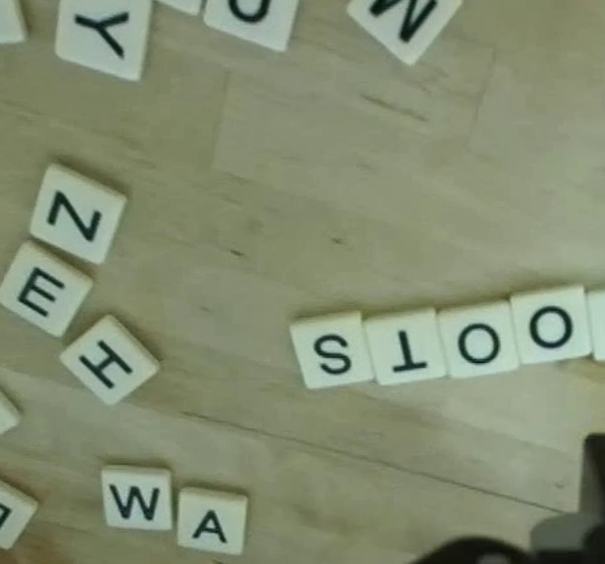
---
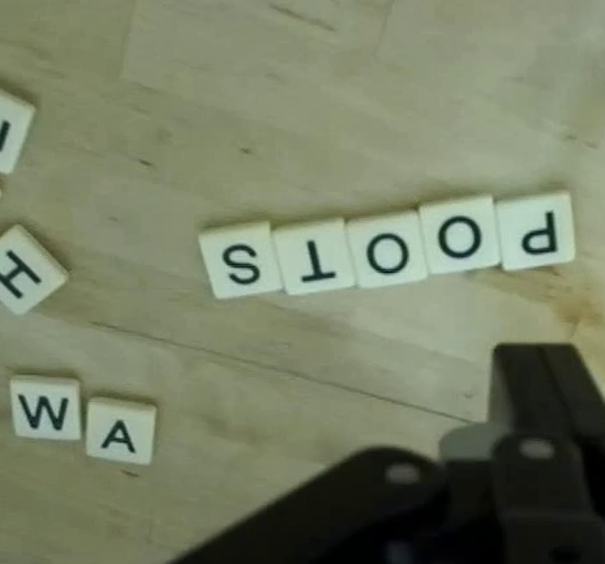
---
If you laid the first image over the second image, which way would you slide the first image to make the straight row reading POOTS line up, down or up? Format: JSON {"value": "up"}
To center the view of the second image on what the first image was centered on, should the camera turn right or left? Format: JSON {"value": "left"}
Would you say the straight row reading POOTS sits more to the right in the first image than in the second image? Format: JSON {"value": "yes"}
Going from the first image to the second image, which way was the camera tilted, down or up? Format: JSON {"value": "down"}
